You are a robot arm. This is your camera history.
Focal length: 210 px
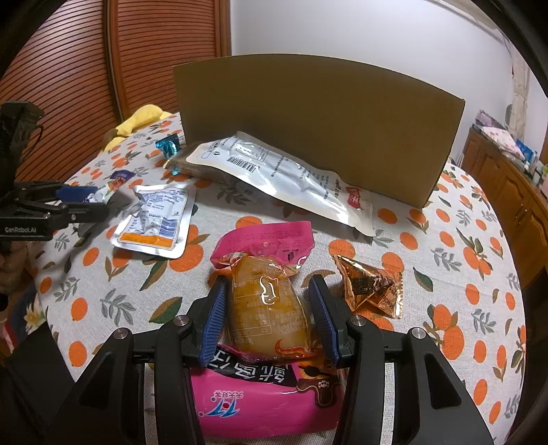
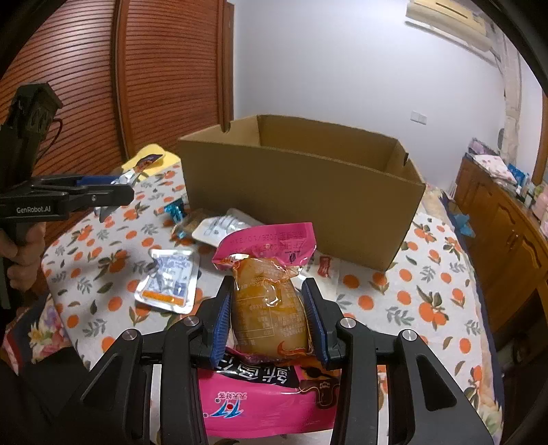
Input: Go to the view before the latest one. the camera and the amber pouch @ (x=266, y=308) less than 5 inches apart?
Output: yes
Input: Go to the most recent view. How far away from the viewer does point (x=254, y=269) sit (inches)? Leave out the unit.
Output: 3.9
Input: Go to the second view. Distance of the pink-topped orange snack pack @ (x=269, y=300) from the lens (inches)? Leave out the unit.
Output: 3.5
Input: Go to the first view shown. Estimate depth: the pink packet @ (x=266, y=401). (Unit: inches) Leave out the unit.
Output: 2.4
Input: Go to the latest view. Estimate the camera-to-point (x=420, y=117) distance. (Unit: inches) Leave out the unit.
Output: 54.8
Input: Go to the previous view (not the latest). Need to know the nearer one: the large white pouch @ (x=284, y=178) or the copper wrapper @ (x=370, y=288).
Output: copper wrapper
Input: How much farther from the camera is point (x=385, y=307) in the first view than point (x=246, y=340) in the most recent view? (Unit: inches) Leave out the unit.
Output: 0.9
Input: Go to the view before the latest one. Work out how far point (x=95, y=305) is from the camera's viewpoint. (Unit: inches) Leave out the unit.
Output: 4.3
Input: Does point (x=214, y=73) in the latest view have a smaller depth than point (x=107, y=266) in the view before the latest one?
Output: no
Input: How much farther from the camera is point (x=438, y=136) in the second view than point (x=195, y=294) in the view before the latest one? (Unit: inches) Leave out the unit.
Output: 49.7
